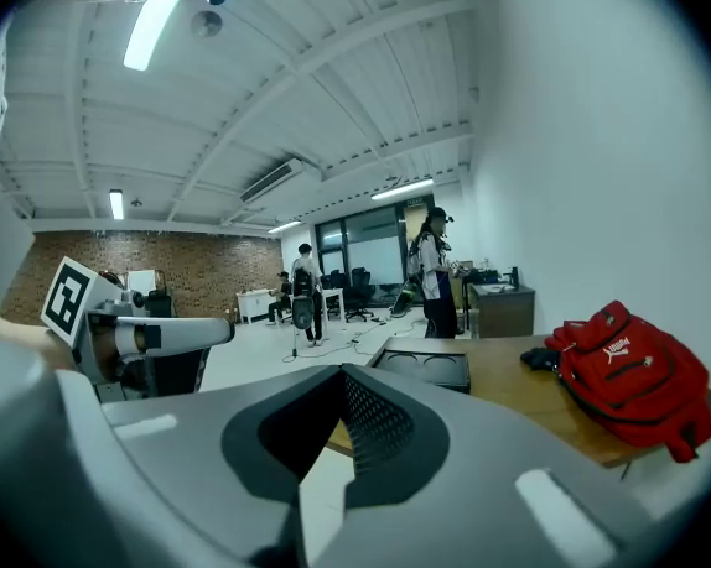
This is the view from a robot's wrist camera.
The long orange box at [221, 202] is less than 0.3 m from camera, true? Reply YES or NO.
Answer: can't see any long orange box
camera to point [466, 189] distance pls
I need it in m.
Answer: 3.09
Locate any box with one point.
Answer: [427, 366]
